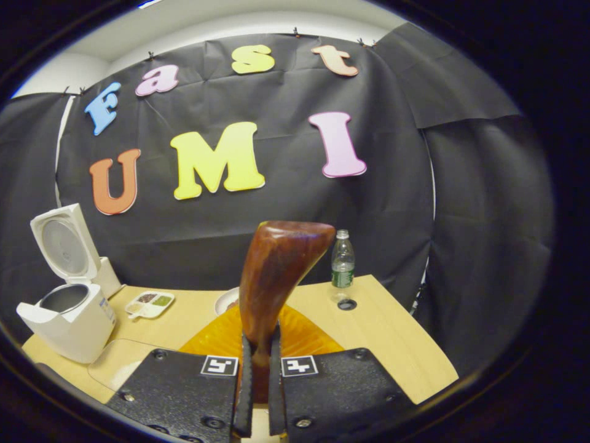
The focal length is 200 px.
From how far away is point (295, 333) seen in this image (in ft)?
0.318

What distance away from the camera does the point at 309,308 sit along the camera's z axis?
498 mm

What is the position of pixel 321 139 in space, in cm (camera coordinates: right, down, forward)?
(11.2, -34.3, 67.5)

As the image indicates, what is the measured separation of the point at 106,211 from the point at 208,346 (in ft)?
2.983

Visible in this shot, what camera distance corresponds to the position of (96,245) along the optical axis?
54.8 cm

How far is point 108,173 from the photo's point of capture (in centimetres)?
53.8

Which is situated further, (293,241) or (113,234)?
(113,234)

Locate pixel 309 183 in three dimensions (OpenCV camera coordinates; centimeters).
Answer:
(5.5, -15.2, 69.8)

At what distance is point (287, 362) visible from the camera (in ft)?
0.208

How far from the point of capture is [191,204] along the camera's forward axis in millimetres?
659

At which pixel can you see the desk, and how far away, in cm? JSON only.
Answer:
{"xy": [393, 338], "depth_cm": 32.4}

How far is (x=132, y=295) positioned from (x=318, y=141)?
3.185ft

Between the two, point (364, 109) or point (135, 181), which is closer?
point (135, 181)

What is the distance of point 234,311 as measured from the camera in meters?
0.121

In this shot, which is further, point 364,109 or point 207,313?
point 364,109

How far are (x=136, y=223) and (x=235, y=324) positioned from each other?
2.593 feet

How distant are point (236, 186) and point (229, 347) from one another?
663 millimetres

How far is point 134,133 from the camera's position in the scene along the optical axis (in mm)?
542
